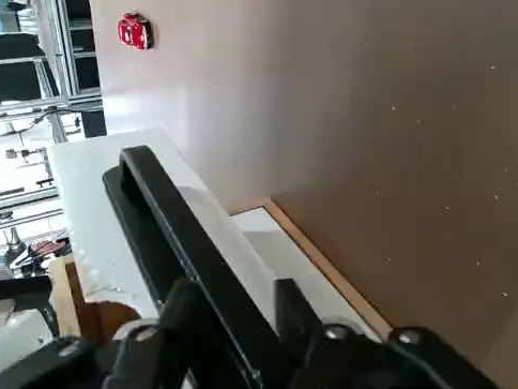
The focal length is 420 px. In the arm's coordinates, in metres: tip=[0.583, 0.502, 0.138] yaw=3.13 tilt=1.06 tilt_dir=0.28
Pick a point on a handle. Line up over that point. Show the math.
Handle: pixel (193, 264)
Where the gripper would land: (474, 201)
Gap right in the picture ≈ -0.011 m
Gap up in the picture ≈ 0.012 m (as if seen from straight overhead; perspective puts the point's pixel below the landing spot)
Picture right, in the arm's axes = (cos(yaw), sin(yaw)) = (cos(3.13), sin(3.13)) = (-1.000, 0.012)
Picture up, in the arm's axes = (-sin(yaw), cos(yaw)) = (-0.012, -1.000)
Move = gap right × picture right + gap up × picture up = -0.011 × (-1.000, 0.012) + 0.012 × (-0.012, -1.000) = (0.011, -0.012) m
Target = tip + move = (0.583, 0.502) + (0.011, -0.012) = (0.594, 0.490) m
Length of the move = √(0.011² + (-0.012)²) = 0.016 m
Lined up before the move (within 0.02 m)? 0.016 < 0.02, so yes
